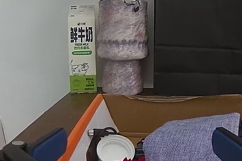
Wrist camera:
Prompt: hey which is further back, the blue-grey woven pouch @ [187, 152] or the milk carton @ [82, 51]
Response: The milk carton is farther.

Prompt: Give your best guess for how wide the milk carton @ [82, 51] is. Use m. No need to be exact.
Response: 0.07 meters

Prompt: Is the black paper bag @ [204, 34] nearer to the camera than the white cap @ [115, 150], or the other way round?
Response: The white cap is the nearer one.

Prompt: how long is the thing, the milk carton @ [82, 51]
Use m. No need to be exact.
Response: Probably 0.23 meters.

